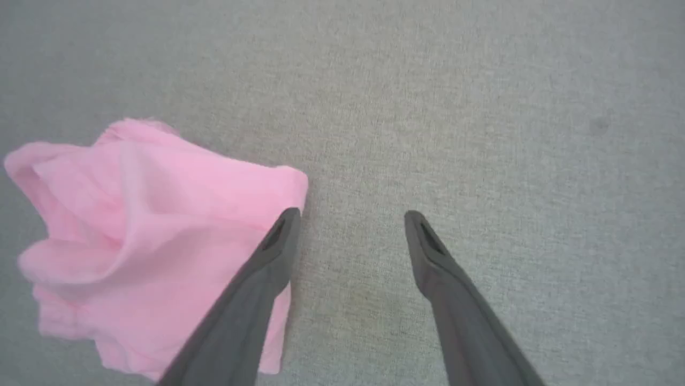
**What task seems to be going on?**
The gripper seems to be handling a piece of cloth, perhaps to fold it or pick it up.

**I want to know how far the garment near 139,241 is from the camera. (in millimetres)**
About 114 millimetres from the camera.

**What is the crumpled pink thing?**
It is a piece of soft pink fabric, perhaps a cloth or garment.

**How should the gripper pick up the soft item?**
Pinch a raised fold of it gently between the two fingers and lift slowly.

